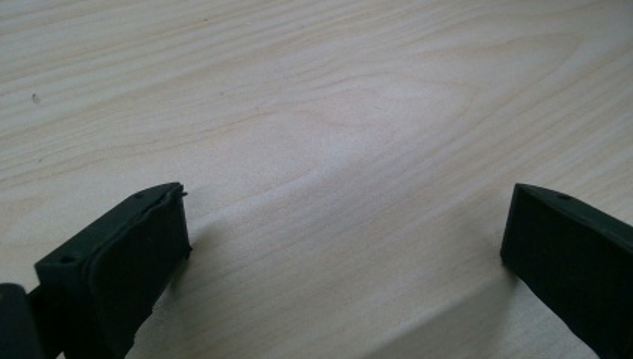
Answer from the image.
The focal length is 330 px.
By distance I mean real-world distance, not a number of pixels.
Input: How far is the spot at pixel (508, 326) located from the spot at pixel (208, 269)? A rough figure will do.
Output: 3 inches
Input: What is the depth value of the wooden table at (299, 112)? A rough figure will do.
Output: 5 inches
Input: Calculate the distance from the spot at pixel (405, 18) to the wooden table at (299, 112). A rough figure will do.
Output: 3 inches
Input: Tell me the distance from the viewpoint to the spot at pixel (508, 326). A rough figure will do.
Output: 3 inches
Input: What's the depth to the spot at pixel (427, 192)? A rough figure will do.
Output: 4 inches
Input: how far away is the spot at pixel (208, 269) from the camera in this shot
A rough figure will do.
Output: 4 inches
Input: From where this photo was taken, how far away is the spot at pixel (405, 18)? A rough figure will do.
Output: 6 inches
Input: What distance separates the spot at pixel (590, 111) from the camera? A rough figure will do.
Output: 5 inches
